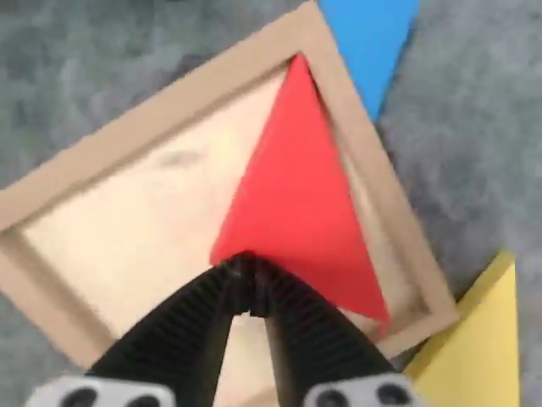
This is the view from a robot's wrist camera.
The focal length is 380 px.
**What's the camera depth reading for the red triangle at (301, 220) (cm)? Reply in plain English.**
Its depth is about 12.6 centimetres.

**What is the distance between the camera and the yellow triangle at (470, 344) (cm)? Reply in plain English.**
Close to 15.2 centimetres.

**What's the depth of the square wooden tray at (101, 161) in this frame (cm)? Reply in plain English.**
The depth is 10.9 centimetres.

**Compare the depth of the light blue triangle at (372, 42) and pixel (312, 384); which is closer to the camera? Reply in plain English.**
pixel (312, 384)

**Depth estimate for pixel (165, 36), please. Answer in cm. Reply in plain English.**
It's about 11.0 centimetres away.

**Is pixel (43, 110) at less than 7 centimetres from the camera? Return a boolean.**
False

